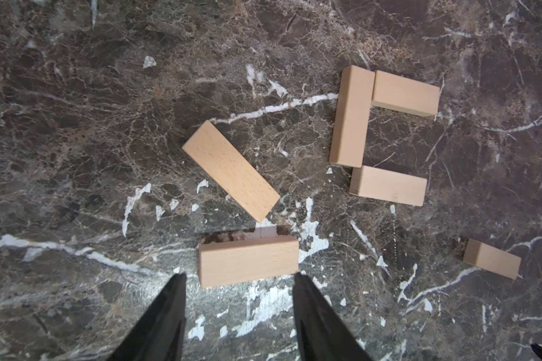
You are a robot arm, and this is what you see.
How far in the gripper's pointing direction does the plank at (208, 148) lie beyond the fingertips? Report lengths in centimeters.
10.2 centimeters ahead.
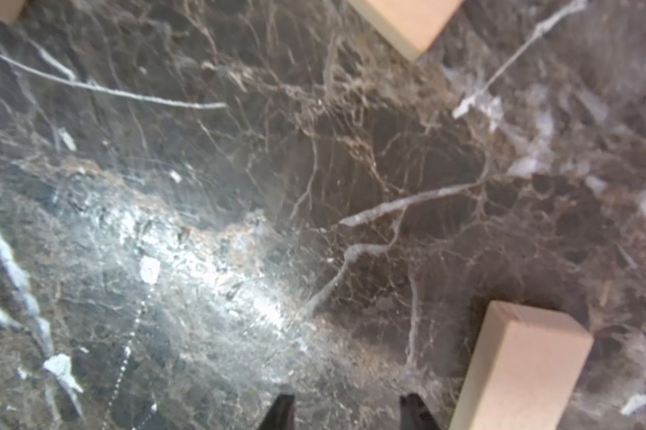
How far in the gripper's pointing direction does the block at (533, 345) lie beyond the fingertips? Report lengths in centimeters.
1.5 centimeters ahead.
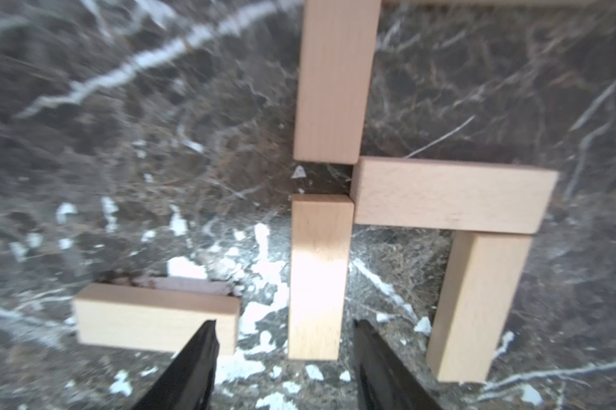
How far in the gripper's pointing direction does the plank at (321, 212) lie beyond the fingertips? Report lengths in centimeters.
3.7 centimeters ahead.
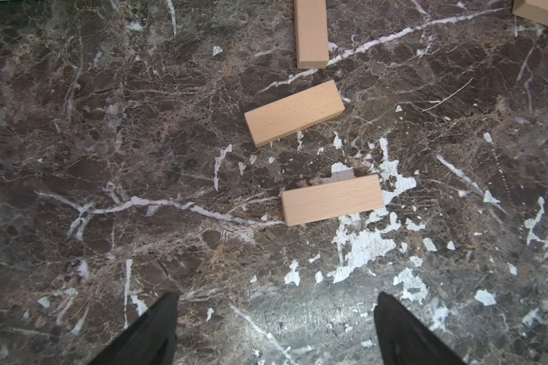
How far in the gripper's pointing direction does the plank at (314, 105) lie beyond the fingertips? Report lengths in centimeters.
15.3 centimeters ahead.
